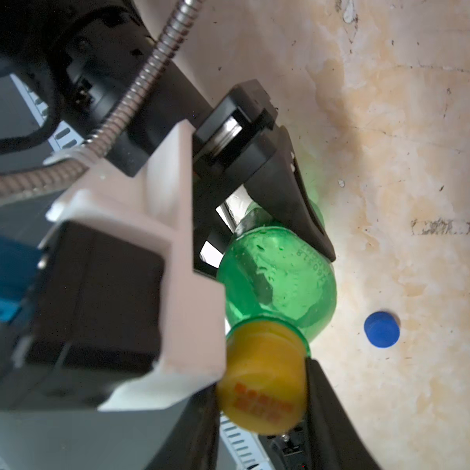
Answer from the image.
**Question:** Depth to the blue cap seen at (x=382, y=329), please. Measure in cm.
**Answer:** Approx. 26.5 cm

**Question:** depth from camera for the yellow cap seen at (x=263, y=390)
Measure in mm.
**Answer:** Approx. 79 mm

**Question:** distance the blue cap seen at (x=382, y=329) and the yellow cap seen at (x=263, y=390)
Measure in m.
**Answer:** Approx. 0.226 m

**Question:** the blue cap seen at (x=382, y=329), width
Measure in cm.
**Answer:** Approx. 3.5 cm

